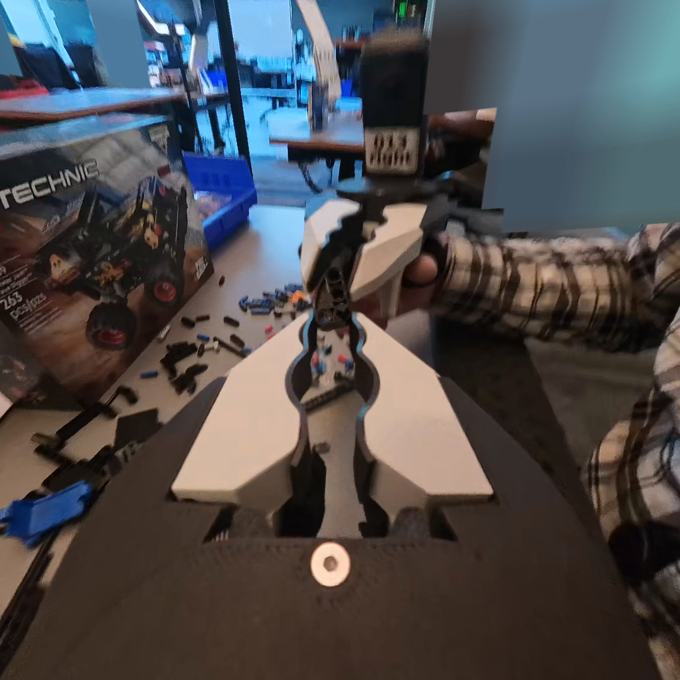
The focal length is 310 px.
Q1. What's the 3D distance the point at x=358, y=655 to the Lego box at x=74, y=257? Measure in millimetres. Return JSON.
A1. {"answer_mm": 324}

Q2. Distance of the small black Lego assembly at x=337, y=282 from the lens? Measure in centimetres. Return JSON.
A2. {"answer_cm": 13.6}

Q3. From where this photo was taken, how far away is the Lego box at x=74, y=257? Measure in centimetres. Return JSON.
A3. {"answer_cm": 25.2}

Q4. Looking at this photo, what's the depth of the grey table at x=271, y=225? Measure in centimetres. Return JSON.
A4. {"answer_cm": 60.7}

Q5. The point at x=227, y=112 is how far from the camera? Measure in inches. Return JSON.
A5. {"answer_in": 146.4}

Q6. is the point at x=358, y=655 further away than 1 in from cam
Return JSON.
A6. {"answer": true}

